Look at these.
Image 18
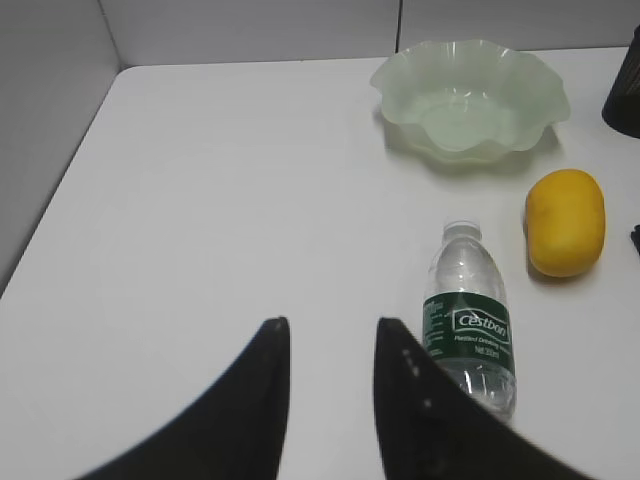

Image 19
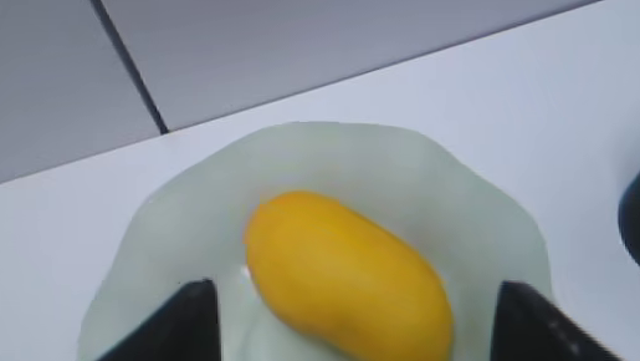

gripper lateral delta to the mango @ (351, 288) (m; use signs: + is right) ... +0.002
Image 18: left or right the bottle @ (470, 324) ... right
